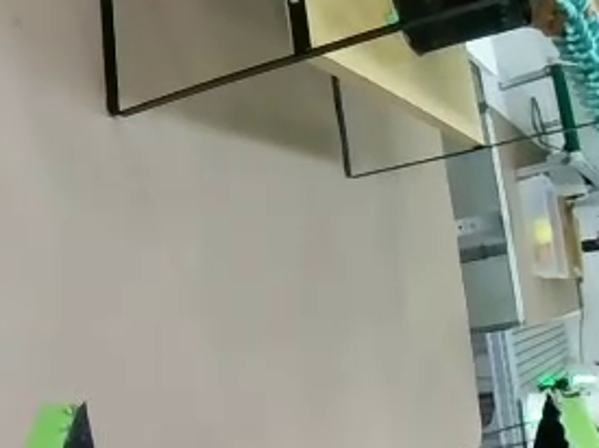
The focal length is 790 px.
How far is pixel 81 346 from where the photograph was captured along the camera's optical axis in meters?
0.476

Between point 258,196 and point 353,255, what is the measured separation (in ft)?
0.655

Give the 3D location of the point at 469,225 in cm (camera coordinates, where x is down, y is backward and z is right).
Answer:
(0.5, -205.6, 44.9)

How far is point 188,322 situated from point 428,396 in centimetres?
51.1

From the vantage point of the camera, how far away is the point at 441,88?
71.1cm

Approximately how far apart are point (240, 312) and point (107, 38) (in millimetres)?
246

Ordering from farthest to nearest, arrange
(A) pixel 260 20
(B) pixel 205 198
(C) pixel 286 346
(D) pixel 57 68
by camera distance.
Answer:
(A) pixel 260 20 > (C) pixel 286 346 > (B) pixel 205 198 > (D) pixel 57 68

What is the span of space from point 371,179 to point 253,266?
1.023 feet

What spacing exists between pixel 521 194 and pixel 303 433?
62.49 inches

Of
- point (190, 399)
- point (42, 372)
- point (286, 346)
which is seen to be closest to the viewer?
point (42, 372)

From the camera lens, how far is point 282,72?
78.6 cm

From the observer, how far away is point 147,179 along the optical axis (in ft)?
1.855

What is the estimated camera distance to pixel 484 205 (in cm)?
202.5

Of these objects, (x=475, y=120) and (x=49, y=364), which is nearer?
(x=49, y=364)

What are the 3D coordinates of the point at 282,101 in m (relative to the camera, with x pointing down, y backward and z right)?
(-0.122, -0.776, -0.017)

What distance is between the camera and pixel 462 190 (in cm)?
206.0

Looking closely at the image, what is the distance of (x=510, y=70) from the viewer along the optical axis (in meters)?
2.189

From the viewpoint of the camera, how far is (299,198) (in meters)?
0.778

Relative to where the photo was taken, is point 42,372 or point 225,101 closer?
point 42,372

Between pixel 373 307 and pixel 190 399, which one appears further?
pixel 373 307

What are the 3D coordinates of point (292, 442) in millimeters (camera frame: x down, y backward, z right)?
(194, -681, -5)

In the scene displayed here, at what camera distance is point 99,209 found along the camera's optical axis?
51.3 centimetres

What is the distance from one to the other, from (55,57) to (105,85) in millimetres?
51
